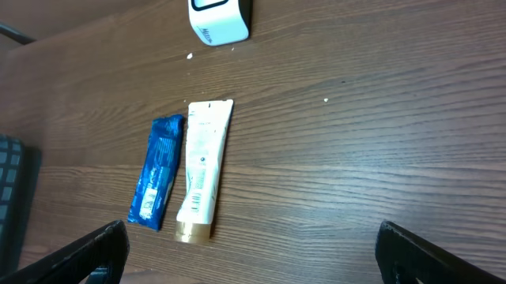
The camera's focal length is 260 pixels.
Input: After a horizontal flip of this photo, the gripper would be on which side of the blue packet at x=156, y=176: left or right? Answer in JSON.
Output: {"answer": "left"}
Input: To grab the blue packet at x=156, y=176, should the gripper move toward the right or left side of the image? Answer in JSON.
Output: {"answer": "left"}
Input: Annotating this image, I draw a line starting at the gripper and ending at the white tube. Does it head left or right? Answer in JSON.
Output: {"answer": "left"}
